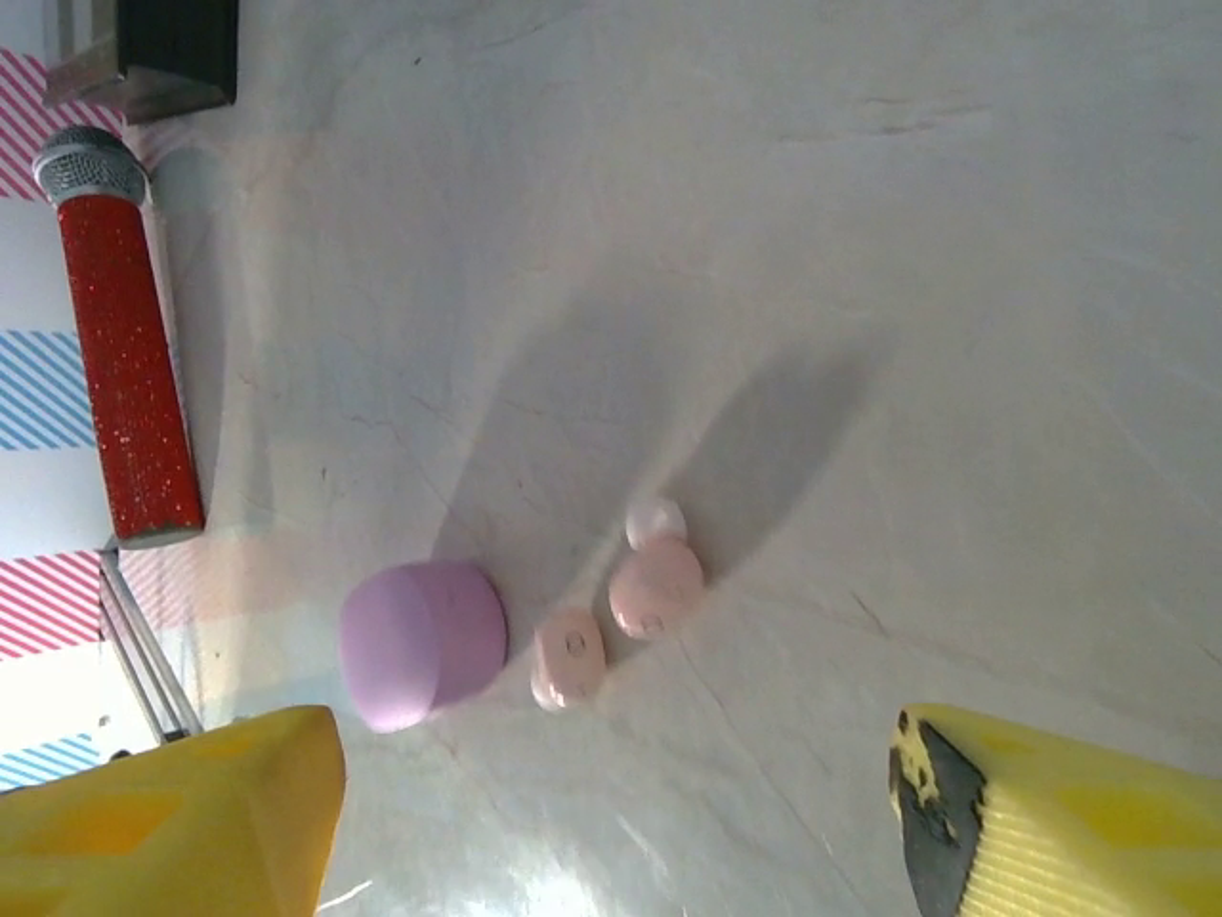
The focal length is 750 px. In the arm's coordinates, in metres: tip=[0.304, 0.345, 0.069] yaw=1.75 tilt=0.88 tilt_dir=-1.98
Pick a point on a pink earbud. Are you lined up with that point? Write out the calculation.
Pink earbud: pixel (659, 581)
Going straight down, the gripper lands at: (834, 655)
Offset right in the picture ≈ -0.033 m
Offset up in the picture ≈ 0.011 m
Picture right, in the arm's axes = (cos(yaw), sin(yaw)) = (cos(1.75), sin(1.75)) = (-0.178, 0.984)
Picture up, in the arm's axes = (-sin(yaw), cos(yaw)) = (-0.984, -0.178)
Move = offset right × picture right + offset up × picture up = -0.033 × (-0.178, 0.984) + 0.011 × (-0.984, -0.178) = (-0.005, -0.034) m
Target = tip + move = (0.304, 0.345) + (-0.005, -0.034) = (0.299, 0.311) m
Length of the move = √((-0.005)² + (-0.034)²) = 0.034 m
Lined up (within 0.02 m)? 0.034 ≥ 0.02, so no
